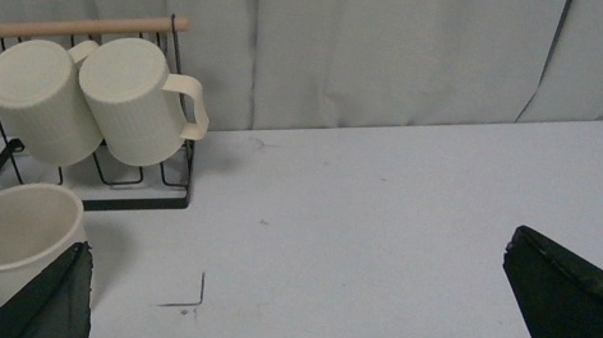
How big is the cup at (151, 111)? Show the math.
Physical span ≈ 11.5 cm
Endpoints: (118, 40), (171, 153)
Apparent span = √((171 − 118)² + (153 − 40)²) = 125 px
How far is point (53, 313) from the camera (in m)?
0.083
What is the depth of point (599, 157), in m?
0.575
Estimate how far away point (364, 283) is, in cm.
42.8
